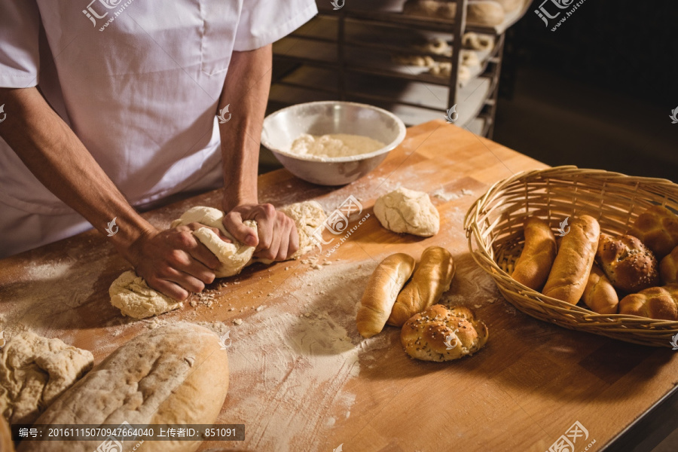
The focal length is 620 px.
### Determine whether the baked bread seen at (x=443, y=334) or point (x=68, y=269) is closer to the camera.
The baked bread seen at (x=443, y=334).

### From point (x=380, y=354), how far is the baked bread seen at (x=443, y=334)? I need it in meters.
~0.112 m.

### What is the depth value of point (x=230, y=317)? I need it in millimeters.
~1104 mm.

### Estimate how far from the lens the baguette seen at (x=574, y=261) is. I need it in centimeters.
~107.3 cm.

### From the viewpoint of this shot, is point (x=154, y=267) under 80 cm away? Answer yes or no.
No.

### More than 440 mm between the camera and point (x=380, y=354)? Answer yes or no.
Yes.

